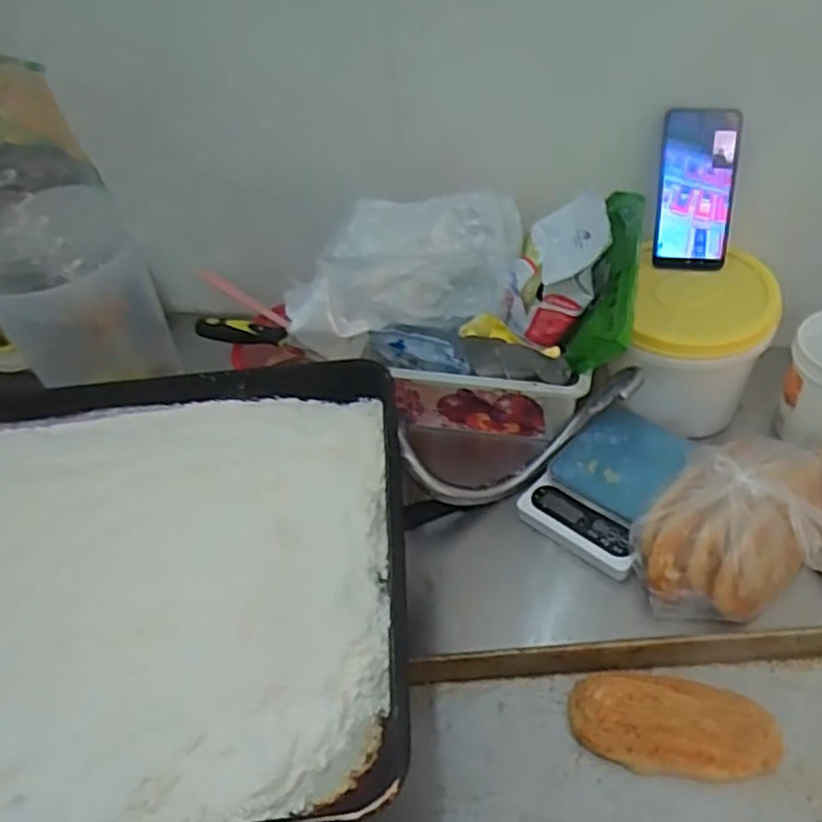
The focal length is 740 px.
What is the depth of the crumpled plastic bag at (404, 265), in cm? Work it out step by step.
Edge pixels: (287, 294), (512, 278)
Physical span across the line of sight ≈ 23.1 cm
Apparent span = √((512 − 287)² + (294 − 278)²) = 226 px
Depth = focal length × physical span / apparent span = 740 × 23.1 / 226 = 75.6 cm
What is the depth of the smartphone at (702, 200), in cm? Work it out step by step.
Edge pixels: (703, 108), (688, 270)
Physical span across the line of sight ≈ 16.9 cm
Apparent span = √((703 − 688)² + (270 − 108)²) = 163 px
Depth = focal length × physical span / apparent span = 740 × 16.9 / 163 = 76.7 cm
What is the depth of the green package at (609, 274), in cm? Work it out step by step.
Edge pixels: (636, 192), (582, 373)
Physical span across the line of sight ≈ 18.5 cm
Apparent span = √((636 − 582)² + (373 − 192)²) = 189 px
Depth = focal length × physical span / apparent span = 740 × 18.5 / 189 = 72.4 cm
